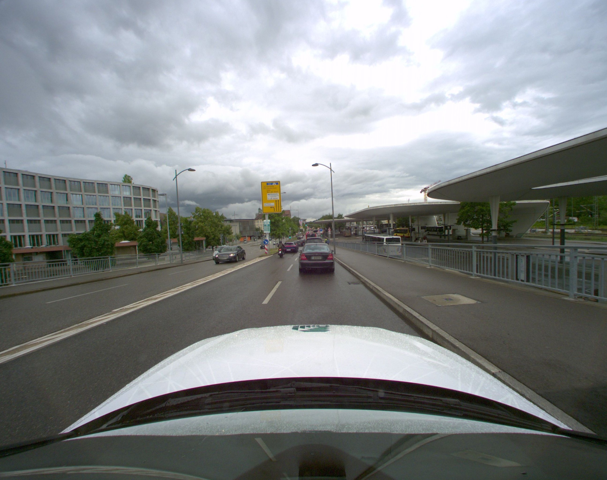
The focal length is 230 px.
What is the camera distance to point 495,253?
231 inches

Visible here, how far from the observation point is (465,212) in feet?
107

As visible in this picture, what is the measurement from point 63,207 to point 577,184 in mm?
97503

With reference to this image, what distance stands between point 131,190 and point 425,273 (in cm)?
9037

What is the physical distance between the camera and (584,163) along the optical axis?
959 cm

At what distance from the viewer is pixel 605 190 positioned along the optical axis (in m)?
19.4

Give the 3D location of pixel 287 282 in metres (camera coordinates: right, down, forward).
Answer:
(-0.72, 1.56, 8.19)

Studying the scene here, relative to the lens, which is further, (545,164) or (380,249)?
(380,249)

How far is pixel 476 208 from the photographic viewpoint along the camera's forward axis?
3350 cm

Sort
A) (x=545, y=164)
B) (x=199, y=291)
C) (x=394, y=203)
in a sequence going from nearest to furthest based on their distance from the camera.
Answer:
(x=199, y=291)
(x=545, y=164)
(x=394, y=203)

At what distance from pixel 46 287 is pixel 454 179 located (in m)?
22.6

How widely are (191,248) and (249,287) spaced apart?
78.7 ft

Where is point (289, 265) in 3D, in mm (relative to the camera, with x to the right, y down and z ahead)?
(-1126, 1634, 14143)

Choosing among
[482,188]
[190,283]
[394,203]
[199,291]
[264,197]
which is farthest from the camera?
[394,203]

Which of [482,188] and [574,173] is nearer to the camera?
[574,173]

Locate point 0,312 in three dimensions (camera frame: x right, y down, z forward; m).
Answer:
(-7.90, 1.88, 5.83)

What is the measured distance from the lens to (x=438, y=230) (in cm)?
7254

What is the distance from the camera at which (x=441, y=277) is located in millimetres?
7040

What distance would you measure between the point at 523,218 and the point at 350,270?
2320 inches

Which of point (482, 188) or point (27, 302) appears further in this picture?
point (482, 188)

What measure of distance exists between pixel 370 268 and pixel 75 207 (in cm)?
8595

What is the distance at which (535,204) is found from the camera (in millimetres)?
42668

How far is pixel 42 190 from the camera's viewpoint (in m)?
57.4
